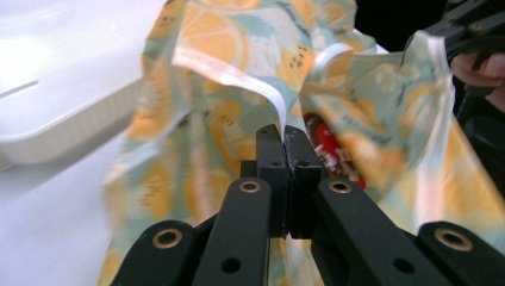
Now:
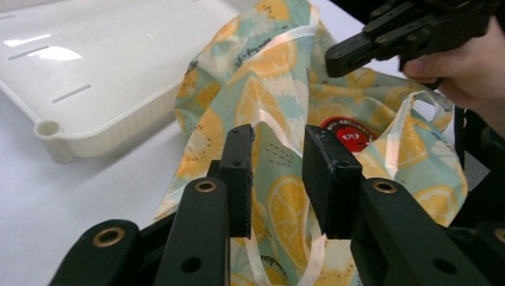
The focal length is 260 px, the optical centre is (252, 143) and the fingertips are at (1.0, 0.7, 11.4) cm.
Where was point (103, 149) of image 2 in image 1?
[48, 154]
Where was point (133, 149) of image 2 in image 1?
[88, 154]
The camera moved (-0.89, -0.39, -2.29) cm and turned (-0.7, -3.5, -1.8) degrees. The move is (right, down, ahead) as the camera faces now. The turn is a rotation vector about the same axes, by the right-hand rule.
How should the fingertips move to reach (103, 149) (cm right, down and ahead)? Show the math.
Same point in image 1: (48, 154)
Lens distortion: small
Without the rotation = (48, 154) rotated by (0.7, 3.5, 1.8) degrees = (72, 145)
Shift in x = 72 - 103 = -31 px
Pixels from centre = 72 - 252 = -180 px
Depth = (focal length × move right - pixels from centre × move ahead) / shift = (260 × (-0.89) - (-180) × (-2.29)) / (-31) = (-231.4 - 412.2) / (-31) = -643.6 / (-31) = 20.8 cm
Right of the camera = (x - centre x) × depth / focal length = (103 - 252) × 20.8 / 260 = -11.9 cm
Down from the camera = (y - centre y) × depth / focal length = (149 - 143) × 20.8 / 260 = 0.5 cm
Offset = (right, down, depth) - fingertips = (-11.9, 0.5, 20.8) - (1.0, 0.7, 11.4) = (-12.9, -0.2, 9.4) cm
Would the fingertips close on that exact spot? no
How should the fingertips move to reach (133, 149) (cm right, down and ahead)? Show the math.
Same point in image 1: (88, 154)
Lens distortion: small
Without the rotation = (88, 154) rotated by (0.7, 3.5, 1.8) degrees = (109, 146)
Shift in x = 109 - 133 = -24 px
Pixels from centre = 109 - 252 = -143 px
Depth = (focal length × move right - pixels from centre × move ahead) / shift = (260 × (-0.89) - (-143) × (-2.29)) / (-24) = (-231.4 - 327.47) / (-24) = -558.87 / (-24) = 23.3 cm
Right of the camera = (x - centre x) × depth / focal length = (133 - 252) × 23.3 / 260 = -10.7 cm
Down from the camera = (y - centre y) × depth / focal length = (149 - 143) × 23.3 / 260 = 0.5 cm
Offset = (right, down, depth) - fingertips = (-10.7, 0.5, 23.3) - (1.0, 0.7, 11.4) = (-11.7, -0.2, 11.9) cm
Would the fingertips close on that exact spot? no
